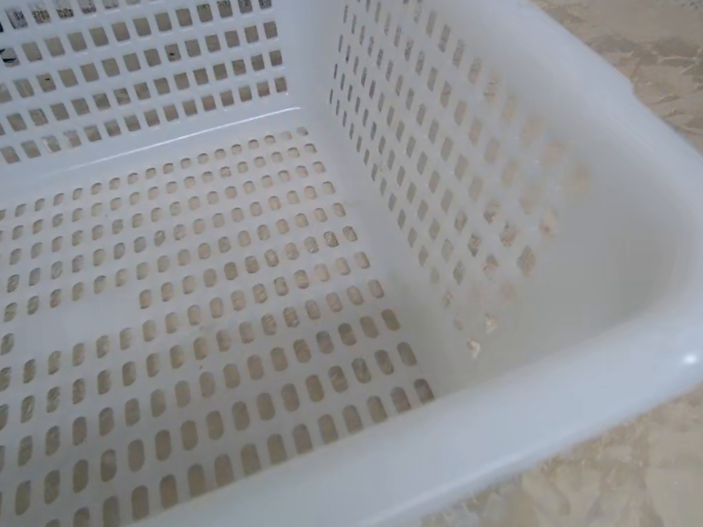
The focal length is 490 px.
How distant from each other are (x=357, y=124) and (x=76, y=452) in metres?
0.177

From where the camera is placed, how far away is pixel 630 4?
361 millimetres

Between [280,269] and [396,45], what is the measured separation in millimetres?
103

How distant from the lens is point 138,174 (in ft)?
0.859

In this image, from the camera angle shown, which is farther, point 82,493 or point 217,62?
point 217,62

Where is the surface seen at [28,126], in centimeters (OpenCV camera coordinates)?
(-15.7, -6.2, 23.6)

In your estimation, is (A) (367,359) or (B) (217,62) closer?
(A) (367,359)

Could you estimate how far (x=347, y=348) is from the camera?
0.198m

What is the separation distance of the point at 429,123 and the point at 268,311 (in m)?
0.097

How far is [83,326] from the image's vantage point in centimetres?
20.8

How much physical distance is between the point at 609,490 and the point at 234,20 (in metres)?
0.248

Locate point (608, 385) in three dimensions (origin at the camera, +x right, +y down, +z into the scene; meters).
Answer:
(0.042, 0.019, 0.081)

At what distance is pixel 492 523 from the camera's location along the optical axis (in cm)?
16.2

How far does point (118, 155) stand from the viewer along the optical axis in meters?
0.264

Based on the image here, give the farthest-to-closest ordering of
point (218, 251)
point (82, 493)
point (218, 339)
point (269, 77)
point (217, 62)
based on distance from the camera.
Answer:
point (269, 77) > point (217, 62) > point (218, 251) > point (218, 339) > point (82, 493)

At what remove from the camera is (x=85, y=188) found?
0.257 m

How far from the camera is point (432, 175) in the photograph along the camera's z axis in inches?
7.56

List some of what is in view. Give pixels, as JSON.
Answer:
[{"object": "white perforated plastic basket", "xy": [428, 466]}]
